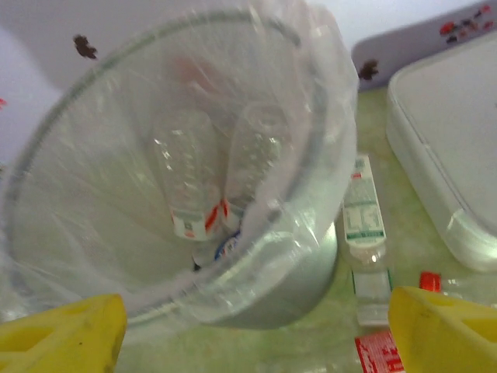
To move the bin near (94, 155) toward the middle of the image, do I slide it right or left? Right.
Would the bin near (94, 155) appear on the right or left if this photo were shown unmirrored? Left.
